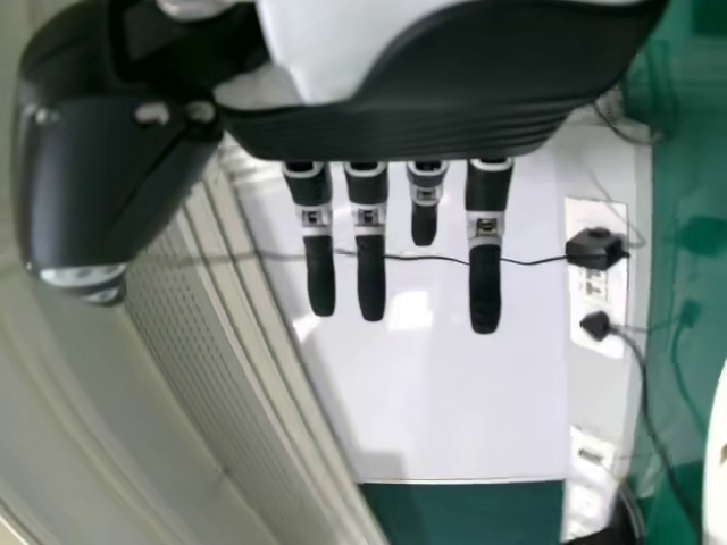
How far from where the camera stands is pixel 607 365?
52.8 cm

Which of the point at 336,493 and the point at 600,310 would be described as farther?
the point at 336,493

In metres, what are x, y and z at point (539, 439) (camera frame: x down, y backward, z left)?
(0.289, -0.685, -0.262)

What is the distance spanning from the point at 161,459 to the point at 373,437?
411mm

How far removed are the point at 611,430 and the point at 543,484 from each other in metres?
0.243

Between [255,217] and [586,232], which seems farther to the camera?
[255,217]

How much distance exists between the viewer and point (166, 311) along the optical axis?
70.7cm

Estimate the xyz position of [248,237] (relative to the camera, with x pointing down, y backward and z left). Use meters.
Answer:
(-0.053, -0.619, 0.208)

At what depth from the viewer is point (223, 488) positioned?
840 millimetres

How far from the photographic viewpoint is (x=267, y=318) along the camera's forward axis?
0.662 meters

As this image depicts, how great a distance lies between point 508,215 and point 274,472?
28.38 inches

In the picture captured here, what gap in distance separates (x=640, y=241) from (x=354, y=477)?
28.20 inches

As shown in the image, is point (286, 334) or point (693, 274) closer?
point (693, 274)

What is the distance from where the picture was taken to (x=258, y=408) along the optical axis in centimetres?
76.3

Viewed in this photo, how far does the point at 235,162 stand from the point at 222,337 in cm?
30.3

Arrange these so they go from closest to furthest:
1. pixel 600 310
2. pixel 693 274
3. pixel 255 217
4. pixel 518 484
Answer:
pixel 693 274 → pixel 600 310 → pixel 255 217 → pixel 518 484

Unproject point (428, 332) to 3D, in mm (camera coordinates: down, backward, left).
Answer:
(89, -642, -62)

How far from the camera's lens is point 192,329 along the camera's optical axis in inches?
27.97

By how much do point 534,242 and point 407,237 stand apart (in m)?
0.171

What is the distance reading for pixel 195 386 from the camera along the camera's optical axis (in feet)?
2.563

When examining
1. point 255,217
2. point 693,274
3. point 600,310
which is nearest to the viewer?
point 693,274

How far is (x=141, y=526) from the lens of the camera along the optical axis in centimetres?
61.3

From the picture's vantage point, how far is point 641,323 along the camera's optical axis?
47.1cm
